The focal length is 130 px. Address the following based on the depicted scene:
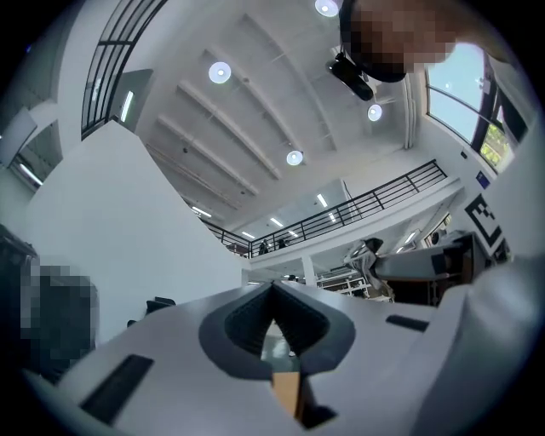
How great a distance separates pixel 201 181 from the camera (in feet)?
17.570

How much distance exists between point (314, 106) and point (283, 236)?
5311 mm

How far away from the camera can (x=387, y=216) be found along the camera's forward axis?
2937 millimetres

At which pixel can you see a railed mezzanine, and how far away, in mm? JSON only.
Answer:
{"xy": [358, 209], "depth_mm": 3826}

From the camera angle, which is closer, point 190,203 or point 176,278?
point 176,278

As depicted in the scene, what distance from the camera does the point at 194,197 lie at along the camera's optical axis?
613.6 centimetres

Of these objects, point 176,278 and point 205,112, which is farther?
point 205,112

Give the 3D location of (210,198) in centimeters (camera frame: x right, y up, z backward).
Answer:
(-321.7, 100.8, -635.5)

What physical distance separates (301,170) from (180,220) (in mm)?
5292

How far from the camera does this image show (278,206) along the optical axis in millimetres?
5995

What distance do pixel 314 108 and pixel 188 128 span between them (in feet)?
15.129

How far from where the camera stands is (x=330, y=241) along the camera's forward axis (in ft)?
12.205

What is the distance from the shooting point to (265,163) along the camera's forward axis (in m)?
5.353

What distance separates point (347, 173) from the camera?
4.648 meters

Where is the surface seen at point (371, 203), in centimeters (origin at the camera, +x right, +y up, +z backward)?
(323.7, 48.4, -356.1)

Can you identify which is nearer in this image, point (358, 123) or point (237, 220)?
point (358, 123)

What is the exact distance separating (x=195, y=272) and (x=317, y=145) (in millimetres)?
5956

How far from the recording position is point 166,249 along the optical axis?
1.623 meters
